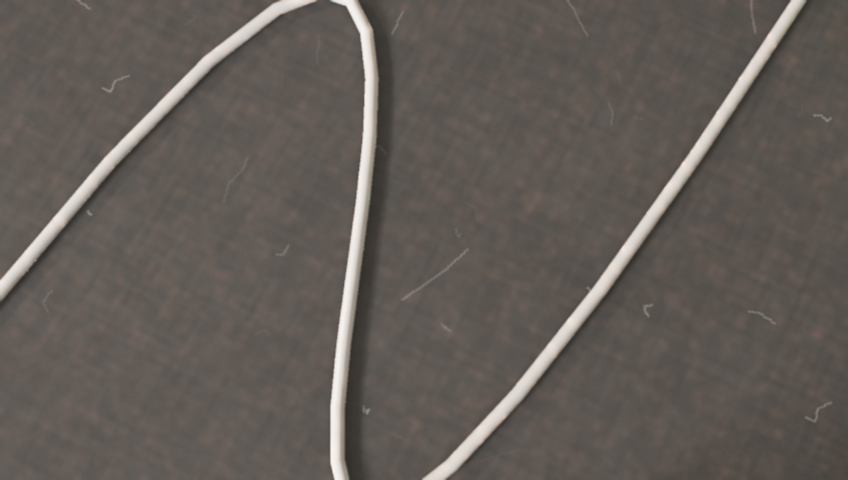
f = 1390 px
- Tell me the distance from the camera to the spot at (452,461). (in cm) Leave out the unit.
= 42.8
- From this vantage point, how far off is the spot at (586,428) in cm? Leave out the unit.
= 43.7
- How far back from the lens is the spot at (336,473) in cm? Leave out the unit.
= 42.7
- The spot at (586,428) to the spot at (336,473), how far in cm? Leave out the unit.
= 7.9
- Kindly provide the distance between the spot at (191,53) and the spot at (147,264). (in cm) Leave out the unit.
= 7.8
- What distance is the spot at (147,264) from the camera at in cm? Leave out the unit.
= 45.4
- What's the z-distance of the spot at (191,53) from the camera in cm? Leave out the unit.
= 48.1
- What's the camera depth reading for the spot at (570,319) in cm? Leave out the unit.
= 44.5
